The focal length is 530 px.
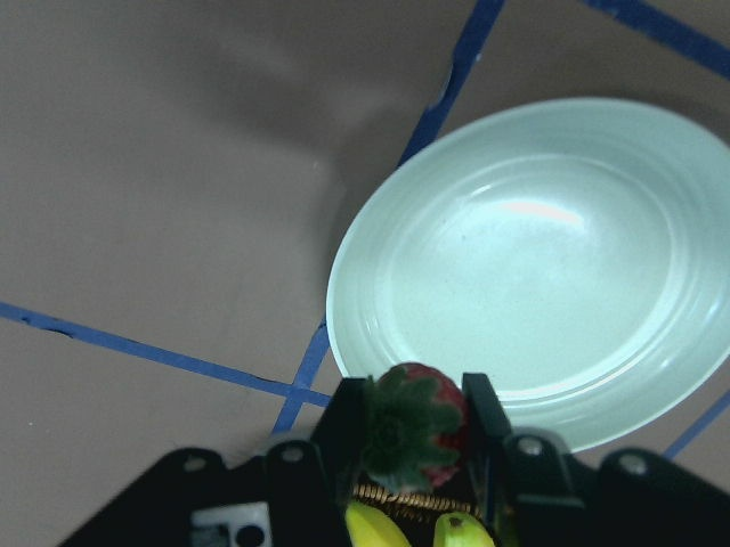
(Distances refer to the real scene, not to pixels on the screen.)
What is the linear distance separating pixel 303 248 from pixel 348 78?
8.0 cm

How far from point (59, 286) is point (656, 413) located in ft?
1.000

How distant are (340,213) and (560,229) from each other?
99 mm

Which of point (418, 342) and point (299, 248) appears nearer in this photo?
point (299, 248)

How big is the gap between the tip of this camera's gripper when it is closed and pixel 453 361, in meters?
0.123

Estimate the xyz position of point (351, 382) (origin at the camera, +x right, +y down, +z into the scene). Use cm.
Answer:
(-0.6, 3.0, 14.5)

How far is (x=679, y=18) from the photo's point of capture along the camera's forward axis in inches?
7.93

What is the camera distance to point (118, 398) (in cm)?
29.5

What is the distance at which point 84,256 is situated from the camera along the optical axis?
0.247 m

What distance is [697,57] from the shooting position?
20.9 centimetres

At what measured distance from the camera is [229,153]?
22.3cm

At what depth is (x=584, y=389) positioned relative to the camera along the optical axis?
0.938 ft

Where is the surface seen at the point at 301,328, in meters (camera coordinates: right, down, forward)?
(-0.037, 0.029, 0.273)

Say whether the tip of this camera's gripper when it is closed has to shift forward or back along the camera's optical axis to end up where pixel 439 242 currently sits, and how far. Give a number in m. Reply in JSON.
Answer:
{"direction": "forward", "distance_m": 0.083}

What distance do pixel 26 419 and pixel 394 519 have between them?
0.213 metres

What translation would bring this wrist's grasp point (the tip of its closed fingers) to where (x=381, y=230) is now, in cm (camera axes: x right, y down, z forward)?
(-0.8, -5.6, 7.0)

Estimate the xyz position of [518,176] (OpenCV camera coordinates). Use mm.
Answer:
(61, -40, 226)

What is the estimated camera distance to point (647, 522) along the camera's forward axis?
9.6 centimetres

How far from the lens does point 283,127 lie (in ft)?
0.716

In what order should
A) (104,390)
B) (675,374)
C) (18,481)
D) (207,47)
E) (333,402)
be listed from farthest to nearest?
1. (18,481)
2. (104,390)
3. (675,374)
4. (207,47)
5. (333,402)

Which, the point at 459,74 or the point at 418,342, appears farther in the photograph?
the point at 418,342

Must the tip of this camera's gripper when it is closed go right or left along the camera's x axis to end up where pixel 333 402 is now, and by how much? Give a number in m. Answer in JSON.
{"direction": "left", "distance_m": 0.022}

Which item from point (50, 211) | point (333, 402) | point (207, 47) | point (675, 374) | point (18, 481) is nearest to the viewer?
point (333, 402)

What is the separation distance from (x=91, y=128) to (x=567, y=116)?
188 millimetres

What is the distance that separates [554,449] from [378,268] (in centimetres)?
14.4

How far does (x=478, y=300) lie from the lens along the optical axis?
26.0cm

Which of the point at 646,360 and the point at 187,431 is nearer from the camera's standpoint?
the point at 646,360
